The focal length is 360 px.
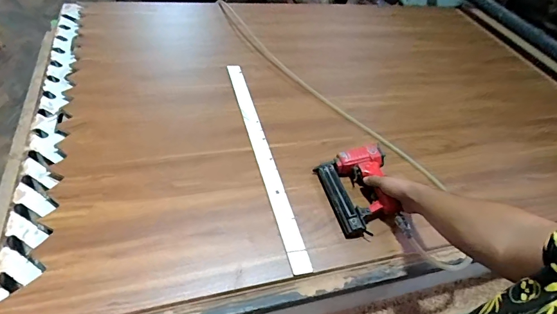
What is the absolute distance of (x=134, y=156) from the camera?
86.8cm

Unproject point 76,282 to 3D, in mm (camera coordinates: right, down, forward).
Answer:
(-358, 222, 640)

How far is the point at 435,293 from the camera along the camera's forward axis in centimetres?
87.8

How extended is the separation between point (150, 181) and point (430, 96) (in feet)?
2.932

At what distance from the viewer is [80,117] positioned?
94.5 centimetres

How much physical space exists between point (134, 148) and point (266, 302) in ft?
1.594

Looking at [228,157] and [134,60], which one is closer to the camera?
[228,157]

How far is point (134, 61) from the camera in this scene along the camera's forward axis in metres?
1.121

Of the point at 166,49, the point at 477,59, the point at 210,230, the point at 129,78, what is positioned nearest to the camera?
the point at 210,230

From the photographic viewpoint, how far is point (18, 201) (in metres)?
0.767

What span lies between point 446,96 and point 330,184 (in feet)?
1.952

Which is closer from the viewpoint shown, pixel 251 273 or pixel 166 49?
pixel 251 273

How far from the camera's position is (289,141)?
0.950 meters

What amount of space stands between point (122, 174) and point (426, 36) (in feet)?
3.871

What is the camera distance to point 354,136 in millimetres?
1000

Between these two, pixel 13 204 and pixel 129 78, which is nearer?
pixel 13 204

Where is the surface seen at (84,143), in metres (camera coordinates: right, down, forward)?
(-0.478, -0.032, 0.889)

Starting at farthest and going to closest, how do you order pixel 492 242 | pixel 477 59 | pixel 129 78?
pixel 477 59 > pixel 129 78 > pixel 492 242

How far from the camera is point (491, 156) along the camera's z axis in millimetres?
1021

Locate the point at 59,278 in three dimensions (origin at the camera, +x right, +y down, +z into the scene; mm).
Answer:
(-390, 217, 642)

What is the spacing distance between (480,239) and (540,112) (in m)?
0.901

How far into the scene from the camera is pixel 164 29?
1.226m

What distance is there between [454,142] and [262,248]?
25.54 inches
